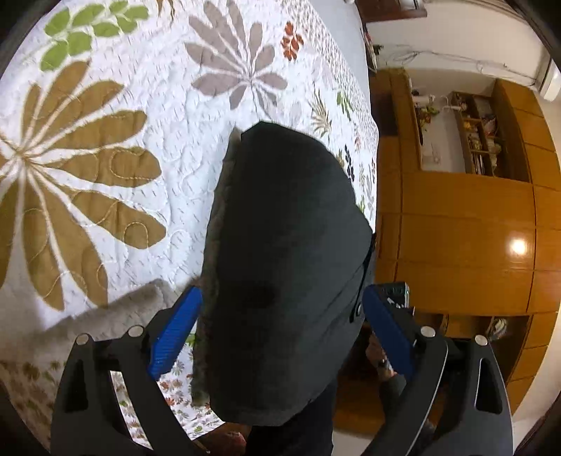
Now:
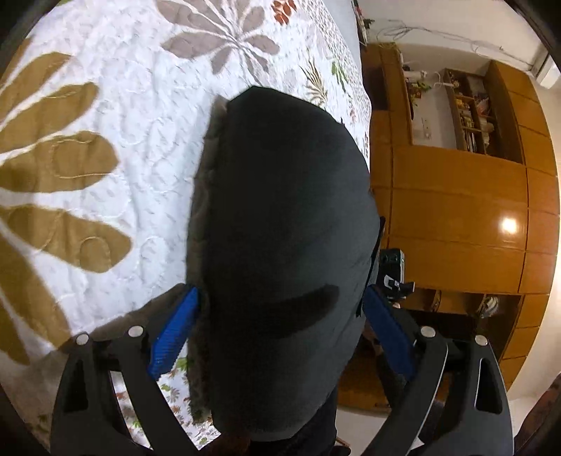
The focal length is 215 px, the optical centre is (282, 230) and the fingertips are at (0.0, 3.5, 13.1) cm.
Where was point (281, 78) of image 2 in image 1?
[288, 111]
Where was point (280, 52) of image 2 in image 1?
[288, 87]
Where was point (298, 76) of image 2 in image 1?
[304, 108]
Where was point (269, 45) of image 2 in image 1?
[278, 81]
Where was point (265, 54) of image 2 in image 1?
[274, 90]
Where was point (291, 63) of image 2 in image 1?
[297, 96]
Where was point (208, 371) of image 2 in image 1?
[210, 356]
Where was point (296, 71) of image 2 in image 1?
[302, 104]
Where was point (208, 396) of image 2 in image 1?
[208, 379]
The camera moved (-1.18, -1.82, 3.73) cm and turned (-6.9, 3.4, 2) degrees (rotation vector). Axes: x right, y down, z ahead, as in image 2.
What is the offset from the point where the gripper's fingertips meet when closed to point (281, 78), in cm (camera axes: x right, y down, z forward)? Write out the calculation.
In image 1: (288, 111)
Lens distortion: too large to triangulate
Estimated depth ≈ 19.0 cm
Right of the camera ≈ -0.1 cm
Down from the camera ≈ -16.4 cm
From the fingertips = (right, down, depth) - fingertips = (-0.1, -16.4, 19.0) - (0.0, 3.5, 13.1) = (-0.1, -19.9, 5.9) cm
Between the fingers? no
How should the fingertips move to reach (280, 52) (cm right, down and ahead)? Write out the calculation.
In image 1: (288, 87)
Lens distortion: large, but it mostly cancels out here
Corrected for the turn = (288, 87) rotated by (6.9, -3.4, -2) degrees = (269, 46)
Parallax in x = 269 - 280 = -11 px
Pixels from centre = 269 - 282 = -13 px
Depth = (focal length × move right - pixels from centre × move ahead) / parallax = (215 × (-1.18) - (-13) × 3.73) / (-11) = (-253.7 - (-48.49)) / (-11) = -205.21 / (-11) = 18.7 cm
Right of the camera ≈ -0.2 cm
Down from the camera ≈ -20.7 cm
From the fingertips = (right, down, depth) - fingertips = (-0.2, -20.7, 18.7) - (0.0, 3.5, 13.1) = (-0.2, -24.2, 5.6) cm
Between the fingers? no
